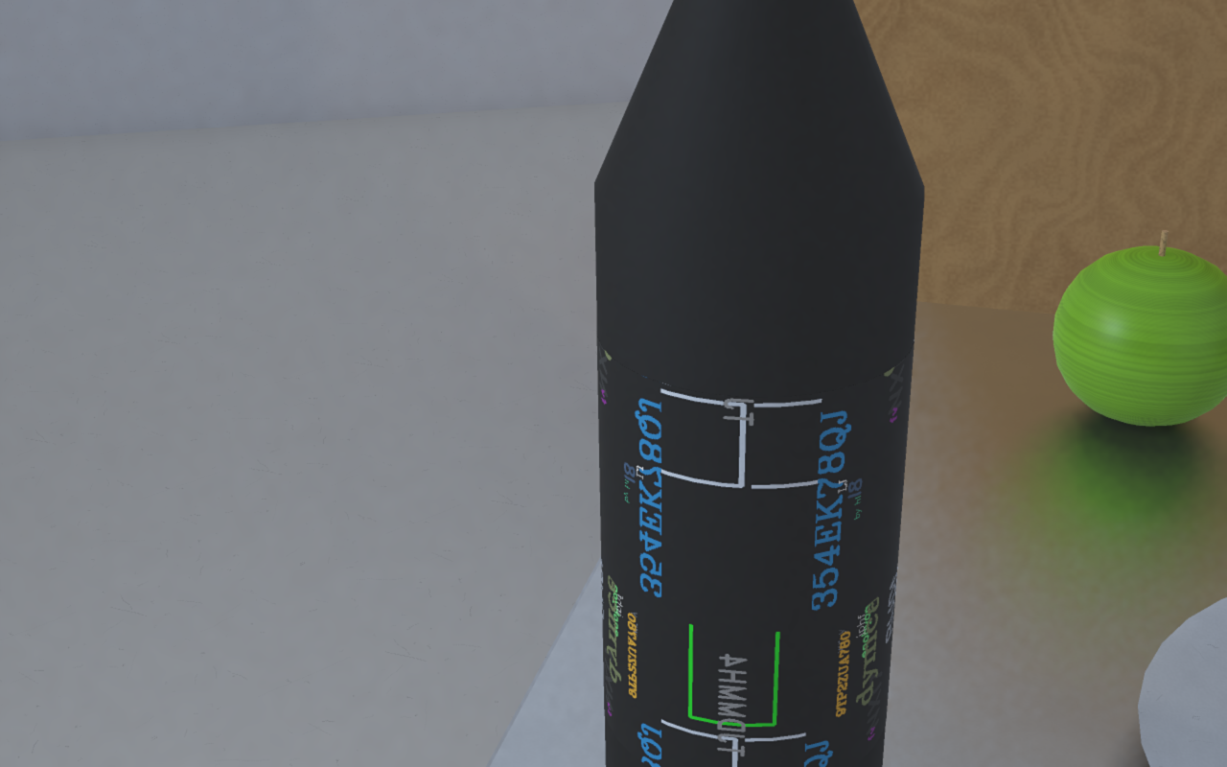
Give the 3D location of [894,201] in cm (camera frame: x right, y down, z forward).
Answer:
(6.1, -3.9, 35.1)

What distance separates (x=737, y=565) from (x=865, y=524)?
0.105 ft

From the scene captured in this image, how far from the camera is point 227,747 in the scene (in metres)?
1.795

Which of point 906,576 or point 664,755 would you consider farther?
point 906,576

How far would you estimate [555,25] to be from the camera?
3.968m

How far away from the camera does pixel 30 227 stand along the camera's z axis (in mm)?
3310

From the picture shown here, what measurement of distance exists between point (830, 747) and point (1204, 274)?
0.320 m

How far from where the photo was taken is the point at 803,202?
340 mm

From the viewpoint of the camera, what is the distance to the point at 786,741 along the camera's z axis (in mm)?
397

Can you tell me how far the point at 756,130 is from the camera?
33.9 cm

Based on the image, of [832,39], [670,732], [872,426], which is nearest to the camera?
[832,39]

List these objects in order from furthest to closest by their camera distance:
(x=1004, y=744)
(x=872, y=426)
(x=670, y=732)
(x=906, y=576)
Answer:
(x=906, y=576)
(x=1004, y=744)
(x=670, y=732)
(x=872, y=426)

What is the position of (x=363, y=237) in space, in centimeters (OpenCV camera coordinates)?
(-49.9, -29.2, 323.3)

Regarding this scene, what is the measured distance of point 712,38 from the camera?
34.1 centimetres

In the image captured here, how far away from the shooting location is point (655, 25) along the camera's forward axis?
4012mm

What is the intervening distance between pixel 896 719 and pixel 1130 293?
22.5cm

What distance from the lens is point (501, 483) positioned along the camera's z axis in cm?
232.3

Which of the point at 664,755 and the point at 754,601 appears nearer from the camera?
the point at 754,601

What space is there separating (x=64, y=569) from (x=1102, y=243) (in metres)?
1.559

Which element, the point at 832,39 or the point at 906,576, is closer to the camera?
the point at 832,39

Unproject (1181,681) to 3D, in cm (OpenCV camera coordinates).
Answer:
(16.9, 8.9, 48.2)

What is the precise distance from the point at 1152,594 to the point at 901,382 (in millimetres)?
225

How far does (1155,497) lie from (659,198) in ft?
1.111
